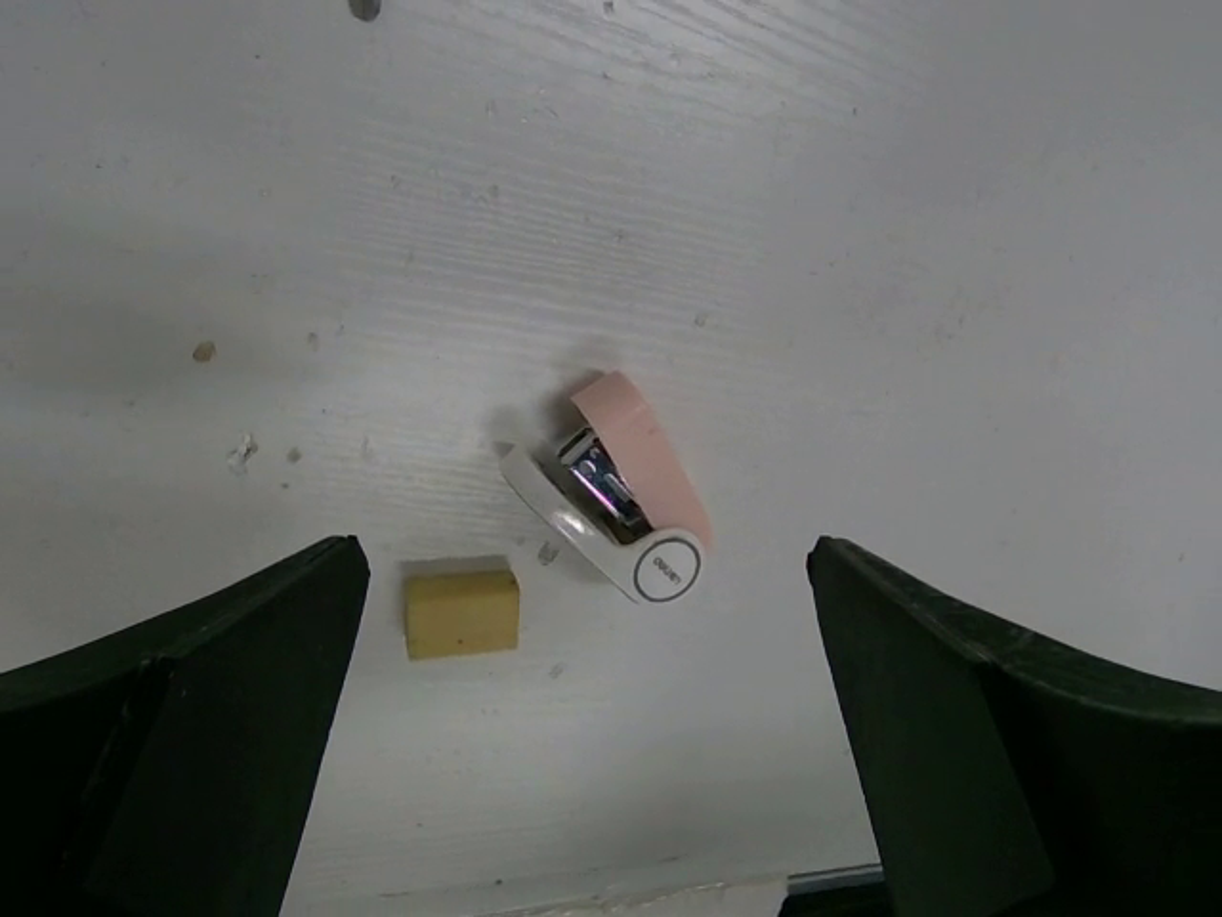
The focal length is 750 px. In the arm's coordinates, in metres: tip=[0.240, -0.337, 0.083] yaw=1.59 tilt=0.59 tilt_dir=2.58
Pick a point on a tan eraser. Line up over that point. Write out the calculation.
Tan eraser: at (461, 608)
Going straight down, the gripper lands at: (522, 453)
Gap right in the image ≈ -0.020 m
Gap up in the image ≈ -0.046 m
Image right, in the arm's axes = (cos(yaw), sin(yaw)) = (cos(1.59), sin(1.59)) = (-0.019, 1.000)
Image up, in the arm's axes = (-sin(yaw), cos(yaw)) = (-1.000, -0.019)
Move = gap right * image right + gap up * image up = -0.020 * (-0.019, 1.000) + (-0.046) * (-1.000, -0.019) = (0.046, -0.019) m
New position = tip + move = (0.240, -0.337) + (0.046, -0.019) = (0.286, -0.356) m
Length of the move = sqrt(0.046^2 + (-0.019)^2) = 0.050 m
Already lined up (within 0.02 m)? 0.050 >= 0.02, so no
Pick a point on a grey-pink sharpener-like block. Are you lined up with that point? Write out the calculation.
Grey-pink sharpener-like block: at (621, 501)
Going straight down, the gripper lands at: (522, 453)
Gap right in the image ≈ 0.026 m
Gap up in the image ≈ -0.015 m
Image right, in the arm's axes = (cos(yaw), sin(yaw)) = (cos(1.59), sin(1.59)) = (-0.019, 1.000)
Image up, in the arm's axes = (-sin(yaw), cos(yaw)) = (-1.000, -0.019)
Move = gap right * image right + gap up * image up = 0.026 * (-0.019, 1.000) + (-0.015) * (-1.000, -0.019) = (0.015, 0.026) m
New position = tip + move = (0.240, -0.337) + (0.015, 0.026) = (0.255, -0.311) m
Length of the move = sqrt(0.015^2 + 0.026^2) = 0.030 m
Lined up (within 0.02 m)? 0.030 >= 0.02, so no
